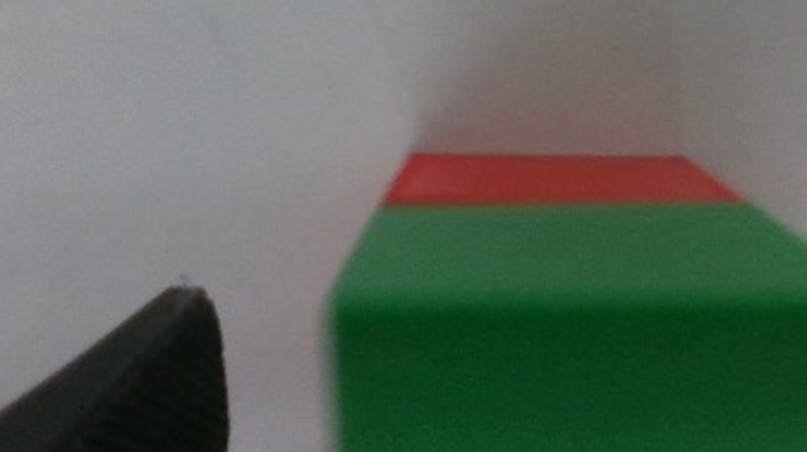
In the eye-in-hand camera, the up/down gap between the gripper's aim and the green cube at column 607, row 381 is 0.2 inches up.
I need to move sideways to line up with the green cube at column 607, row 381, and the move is 0.2 inches right.
